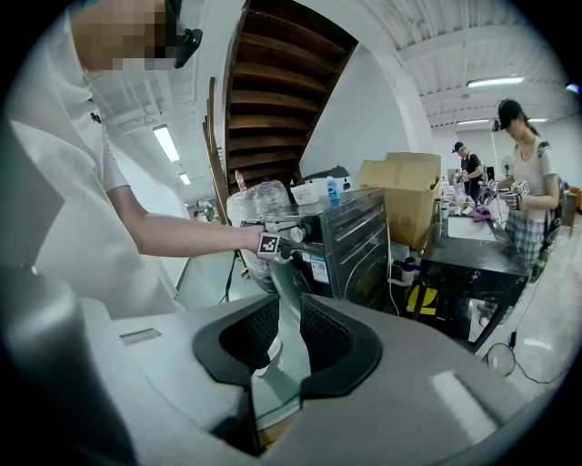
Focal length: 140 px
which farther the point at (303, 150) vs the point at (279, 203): the point at (303, 150)
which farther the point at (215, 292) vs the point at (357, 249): the point at (215, 292)
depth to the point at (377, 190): 61 cm
